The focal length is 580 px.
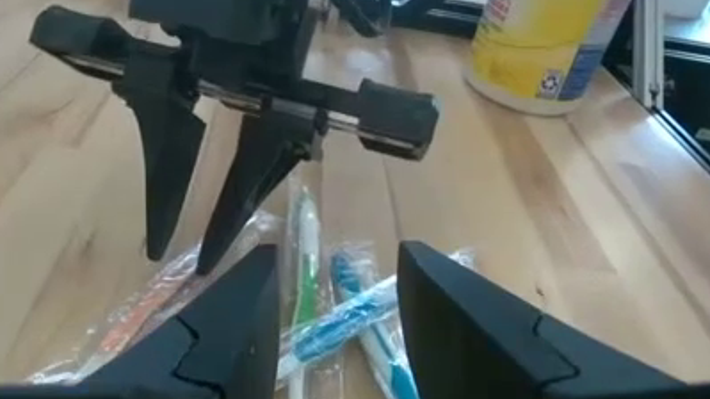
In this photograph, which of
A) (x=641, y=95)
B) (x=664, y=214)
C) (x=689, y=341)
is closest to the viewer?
(x=689, y=341)

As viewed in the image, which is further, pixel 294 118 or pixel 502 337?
pixel 294 118

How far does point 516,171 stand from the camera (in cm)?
43.0

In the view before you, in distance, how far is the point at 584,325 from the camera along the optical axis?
12.44 inches

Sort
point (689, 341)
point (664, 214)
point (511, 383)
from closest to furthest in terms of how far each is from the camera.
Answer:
point (511, 383) < point (689, 341) < point (664, 214)

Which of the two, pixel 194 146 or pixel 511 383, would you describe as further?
pixel 194 146

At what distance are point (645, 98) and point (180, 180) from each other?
0.491m

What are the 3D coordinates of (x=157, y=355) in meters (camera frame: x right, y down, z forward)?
(-0.022, 0.017, 0.063)

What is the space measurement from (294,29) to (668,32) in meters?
0.642

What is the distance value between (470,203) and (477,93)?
0.180 meters

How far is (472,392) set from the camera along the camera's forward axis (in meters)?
0.078

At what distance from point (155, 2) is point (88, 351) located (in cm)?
14.5

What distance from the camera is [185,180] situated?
0.266 metres

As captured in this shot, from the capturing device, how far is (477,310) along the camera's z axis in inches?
3.11

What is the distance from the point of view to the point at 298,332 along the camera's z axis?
261 mm

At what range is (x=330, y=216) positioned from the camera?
34.1 centimetres

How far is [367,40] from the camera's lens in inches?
22.79

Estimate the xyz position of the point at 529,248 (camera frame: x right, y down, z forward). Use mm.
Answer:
(103, 29, 360)

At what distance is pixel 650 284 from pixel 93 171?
0.332 m

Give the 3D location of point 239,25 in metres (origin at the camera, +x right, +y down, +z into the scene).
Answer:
(-0.040, -0.060, 0.192)

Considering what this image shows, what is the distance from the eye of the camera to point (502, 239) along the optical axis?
360mm

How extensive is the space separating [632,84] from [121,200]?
20.54 inches

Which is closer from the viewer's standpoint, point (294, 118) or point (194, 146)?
point (294, 118)
